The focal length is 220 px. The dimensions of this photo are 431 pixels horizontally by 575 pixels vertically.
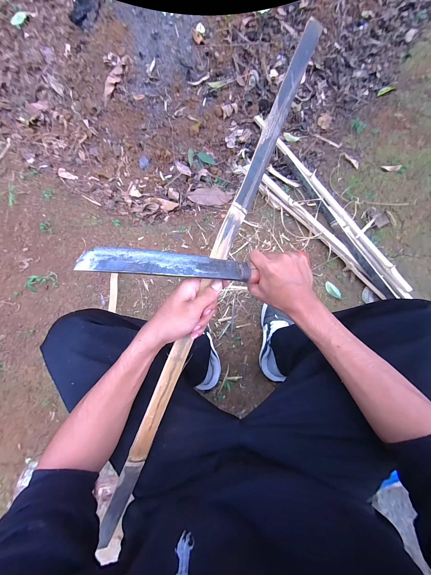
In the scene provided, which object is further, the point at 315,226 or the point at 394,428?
the point at 315,226

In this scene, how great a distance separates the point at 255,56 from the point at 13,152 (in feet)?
3.839

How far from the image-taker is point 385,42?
3.532 ft

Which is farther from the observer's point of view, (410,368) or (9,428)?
(9,428)

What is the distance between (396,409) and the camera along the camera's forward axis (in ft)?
0.938

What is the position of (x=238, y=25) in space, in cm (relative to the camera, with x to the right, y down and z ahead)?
(10.6, -119.9, 102.5)

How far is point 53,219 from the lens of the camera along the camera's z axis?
0.896 metres

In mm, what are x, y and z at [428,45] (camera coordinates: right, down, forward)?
(994, -1130, 1046)

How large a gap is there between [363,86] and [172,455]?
1.551 metres

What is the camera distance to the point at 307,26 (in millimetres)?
349

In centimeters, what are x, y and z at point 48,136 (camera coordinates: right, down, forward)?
(-80.9, -72.9, 108.1)

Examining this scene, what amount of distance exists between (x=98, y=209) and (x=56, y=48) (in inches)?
35.50

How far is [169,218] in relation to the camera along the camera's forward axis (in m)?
0.932

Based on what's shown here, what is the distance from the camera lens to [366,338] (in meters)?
0.362

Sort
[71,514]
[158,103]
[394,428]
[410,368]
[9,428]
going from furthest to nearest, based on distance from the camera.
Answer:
[158,103] > [9,428] > [410,368] > [394,428] > [71,514]

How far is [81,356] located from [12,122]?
4.510 ft

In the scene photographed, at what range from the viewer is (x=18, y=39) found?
1.148 m

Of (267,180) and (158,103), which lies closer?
(267,180)

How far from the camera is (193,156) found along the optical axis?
949 mm

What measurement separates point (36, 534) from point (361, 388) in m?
0.394

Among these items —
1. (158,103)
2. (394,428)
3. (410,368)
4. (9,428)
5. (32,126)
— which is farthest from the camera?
(32,126)

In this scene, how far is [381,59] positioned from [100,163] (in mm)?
1402

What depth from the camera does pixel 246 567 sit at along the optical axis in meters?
0.207
